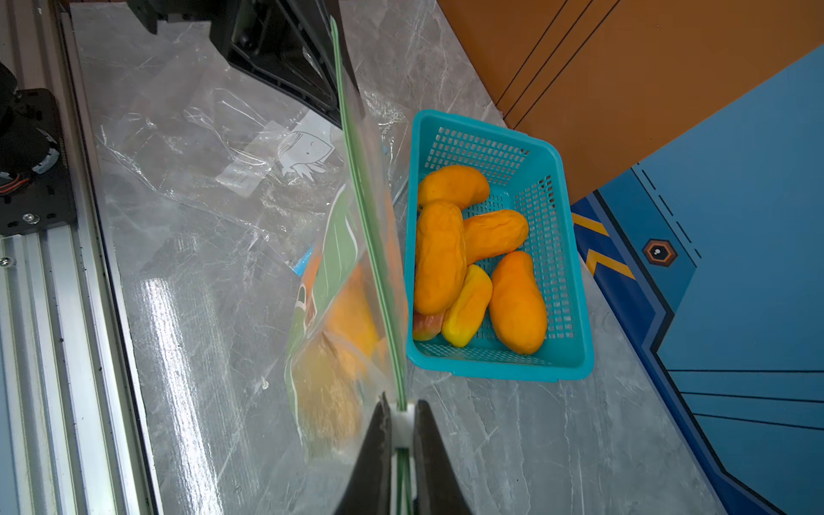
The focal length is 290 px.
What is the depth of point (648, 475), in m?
0.461
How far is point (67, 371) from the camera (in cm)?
32.2
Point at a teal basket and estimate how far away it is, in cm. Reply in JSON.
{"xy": [519, 162], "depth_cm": 51.3}
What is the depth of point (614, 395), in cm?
49.0
